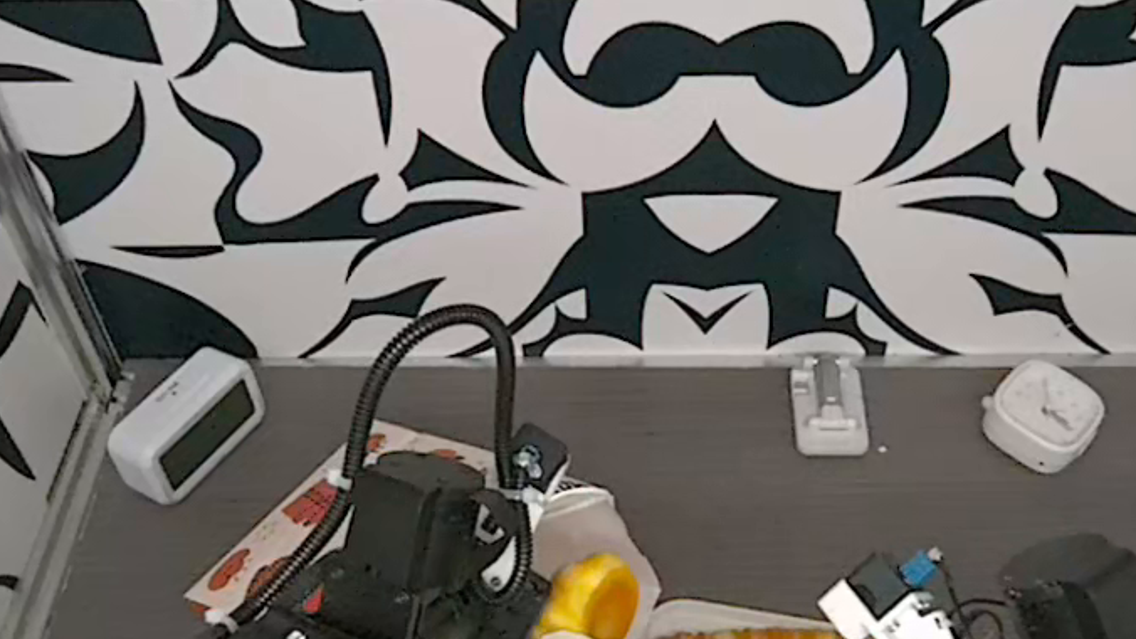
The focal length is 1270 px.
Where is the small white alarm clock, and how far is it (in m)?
(1041, 414), 1.150 m
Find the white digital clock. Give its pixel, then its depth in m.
(180, 438), 1.087 m
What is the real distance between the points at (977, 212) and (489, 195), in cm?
44.6
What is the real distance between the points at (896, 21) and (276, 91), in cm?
50.7
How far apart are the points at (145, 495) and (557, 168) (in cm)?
45.9
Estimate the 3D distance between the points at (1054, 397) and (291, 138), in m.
0.71
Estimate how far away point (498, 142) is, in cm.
109.6
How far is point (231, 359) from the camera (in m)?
1.14
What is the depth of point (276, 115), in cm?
107.0
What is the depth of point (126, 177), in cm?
111.4
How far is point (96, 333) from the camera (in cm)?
123.8
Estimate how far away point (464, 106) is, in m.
1.07
